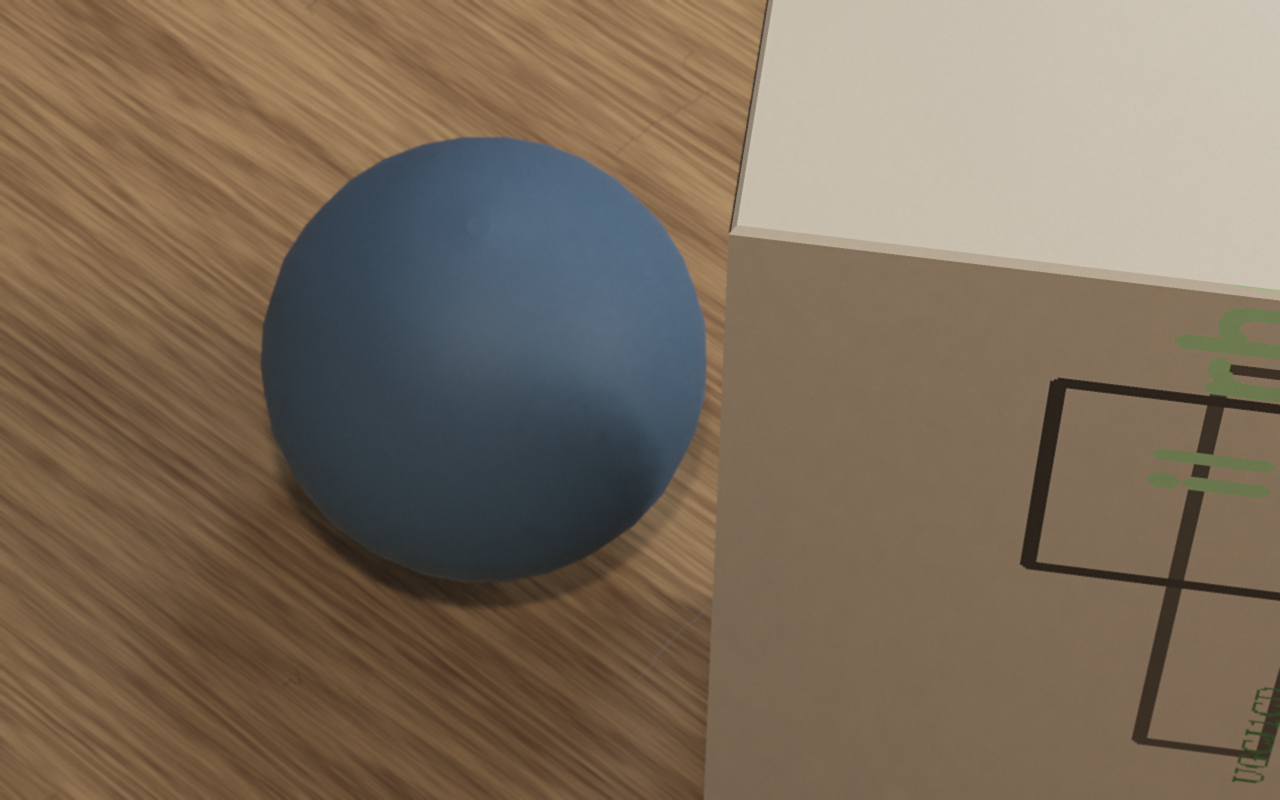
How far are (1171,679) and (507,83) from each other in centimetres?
20.9

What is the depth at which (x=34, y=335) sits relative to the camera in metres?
0.630

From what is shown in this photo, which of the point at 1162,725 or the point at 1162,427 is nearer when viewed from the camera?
the point at 1162,427

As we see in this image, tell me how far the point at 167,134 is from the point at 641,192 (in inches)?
3.14

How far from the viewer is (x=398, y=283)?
55.8 cm

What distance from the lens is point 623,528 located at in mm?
582

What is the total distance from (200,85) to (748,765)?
0.619 feet

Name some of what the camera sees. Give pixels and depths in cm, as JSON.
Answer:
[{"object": "ball", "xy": [484, 359], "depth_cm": 55.4}]

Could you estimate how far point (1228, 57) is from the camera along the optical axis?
443 millimetres

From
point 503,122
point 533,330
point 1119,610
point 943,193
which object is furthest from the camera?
point 503,122

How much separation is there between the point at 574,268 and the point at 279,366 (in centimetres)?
4.7

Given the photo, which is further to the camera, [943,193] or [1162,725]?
[1162,725]

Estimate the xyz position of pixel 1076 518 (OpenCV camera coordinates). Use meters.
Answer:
(0.052, 0.014, 0.466)

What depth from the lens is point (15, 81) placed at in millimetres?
659

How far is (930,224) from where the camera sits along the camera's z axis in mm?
429

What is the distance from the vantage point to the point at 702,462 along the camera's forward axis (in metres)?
0.618

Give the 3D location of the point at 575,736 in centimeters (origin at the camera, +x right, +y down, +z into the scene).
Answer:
(-1.0, 5.1, 59.0)

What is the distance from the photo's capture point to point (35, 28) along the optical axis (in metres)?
0.666
